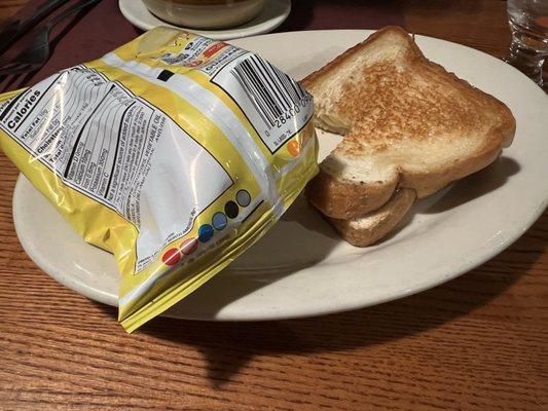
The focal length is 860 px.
[INFO] the barcode on bag @ x=266, y=98 actual length: 0.042 metres
[INFO] the barcode on bag @ x=266, y=98 measured width: 0.026 metres
[INFO] width (the toasted bread slice @ x=399, y=125): 0.099 metres
[INFO] est. distance the barcode on bag @ x=266, y=98 to the toasted bread slice @ x=399, y=125: 0.094 metres
